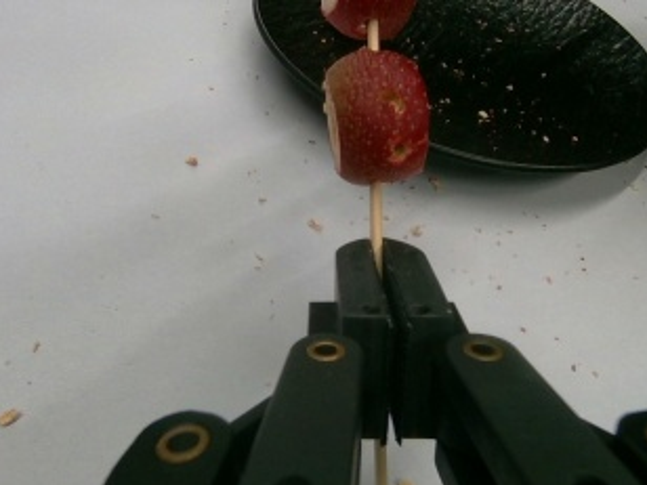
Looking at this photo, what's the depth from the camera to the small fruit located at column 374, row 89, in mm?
around 92 millimetres
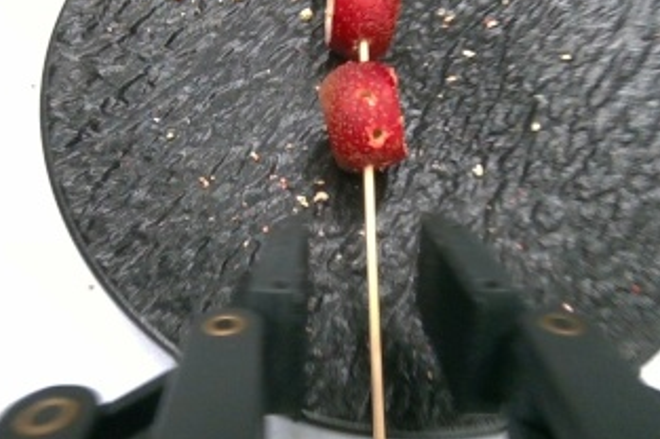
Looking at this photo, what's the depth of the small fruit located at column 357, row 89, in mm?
around 100 millimetres
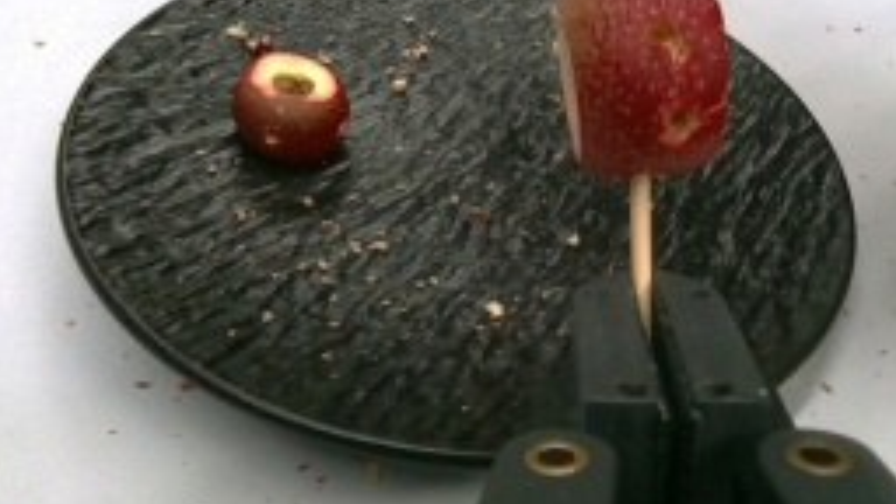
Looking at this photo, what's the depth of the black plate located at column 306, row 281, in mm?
around 176 millimetres
